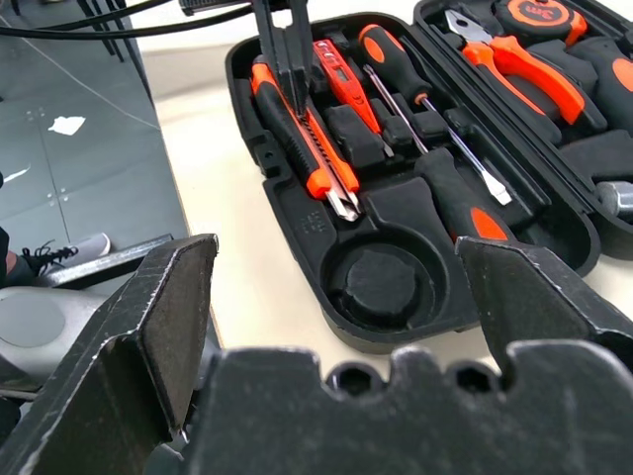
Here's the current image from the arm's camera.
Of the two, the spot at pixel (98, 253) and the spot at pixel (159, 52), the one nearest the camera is the spot at pixel (159, 52).
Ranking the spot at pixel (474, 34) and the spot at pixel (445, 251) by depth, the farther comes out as the spot at pixel (474, 34).
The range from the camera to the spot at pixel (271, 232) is twenty-two centimetres.
